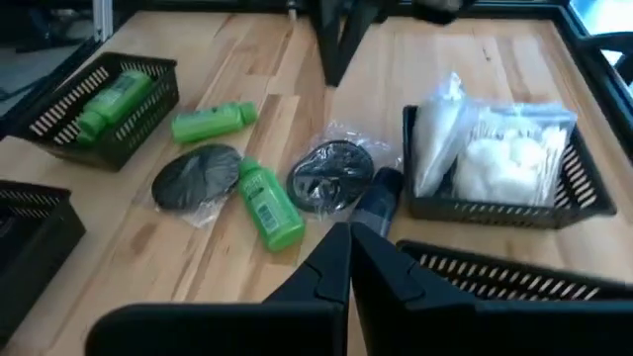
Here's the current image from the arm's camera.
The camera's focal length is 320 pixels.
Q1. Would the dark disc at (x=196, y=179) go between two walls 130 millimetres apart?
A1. Yes.

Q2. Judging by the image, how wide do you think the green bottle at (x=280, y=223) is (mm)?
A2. 37 millimetres.

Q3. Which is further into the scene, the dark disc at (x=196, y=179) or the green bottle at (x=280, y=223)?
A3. The dark disc.

